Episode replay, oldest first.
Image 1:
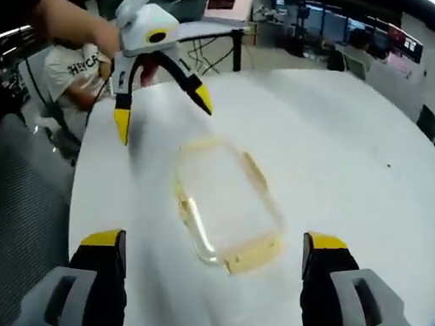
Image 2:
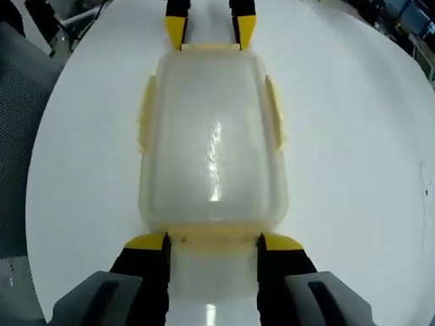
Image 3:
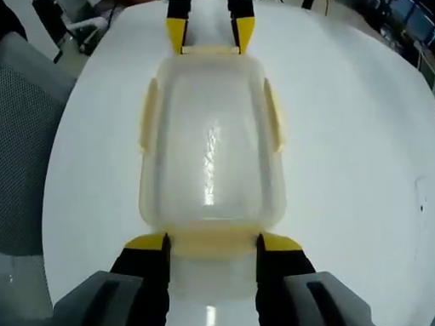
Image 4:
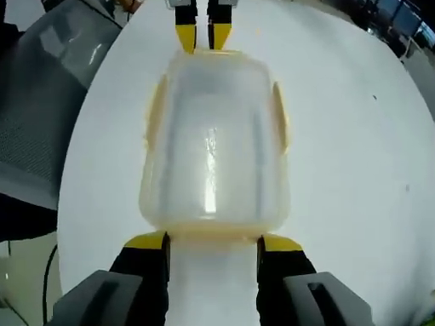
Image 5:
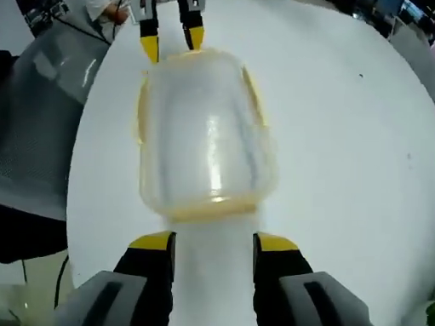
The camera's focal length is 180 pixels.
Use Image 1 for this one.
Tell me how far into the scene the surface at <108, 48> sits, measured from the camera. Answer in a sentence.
Measured from the camera, the surface at <108, 48> is 0.193 m away.
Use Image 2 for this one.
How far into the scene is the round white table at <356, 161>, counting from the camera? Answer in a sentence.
Measured from the camera, the round white table at <356, 161> is 0.146 m away.
